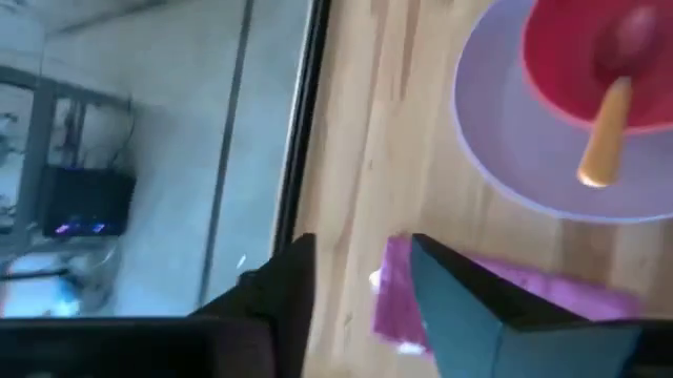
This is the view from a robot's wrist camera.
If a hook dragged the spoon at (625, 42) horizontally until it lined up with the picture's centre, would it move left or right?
left
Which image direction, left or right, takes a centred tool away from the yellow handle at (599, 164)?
left
